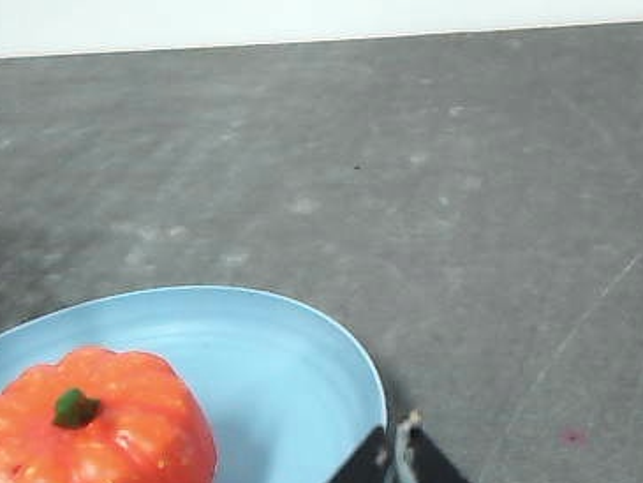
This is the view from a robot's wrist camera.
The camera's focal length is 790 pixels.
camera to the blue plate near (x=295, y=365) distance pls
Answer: The blue plate near (x=295, y=365) sits about 0.334 m away.
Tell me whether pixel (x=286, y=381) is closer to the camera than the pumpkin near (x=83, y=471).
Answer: no
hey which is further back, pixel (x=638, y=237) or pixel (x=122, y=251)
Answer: Pixel (x=122, y=251) is further away.
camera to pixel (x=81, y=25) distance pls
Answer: Close to 0.840 m.
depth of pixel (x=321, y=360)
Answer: I'd estimate 0.327 m.
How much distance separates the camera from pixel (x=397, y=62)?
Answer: Its depth is about 0.694 m.
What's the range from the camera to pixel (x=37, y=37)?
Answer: Roughly 0.858 m.
